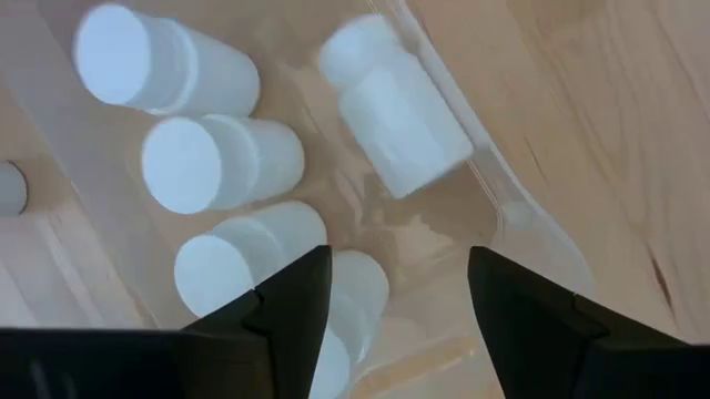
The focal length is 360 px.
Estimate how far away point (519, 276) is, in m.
0.082
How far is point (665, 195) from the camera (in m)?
0.163
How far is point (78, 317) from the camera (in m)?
0.253
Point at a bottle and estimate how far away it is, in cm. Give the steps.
Pixel: (395, 112)
Opposite edges: (341, 28), (437, 177)
Span in pixels = √((437 − 341)² + (177 − 28)²) = 177 px
Actual span ≈ 7.4 cm
Distance = focal length × actual span ÷ span in pixels = 360 × 7.4 ÷ 177 = 15.1 cm
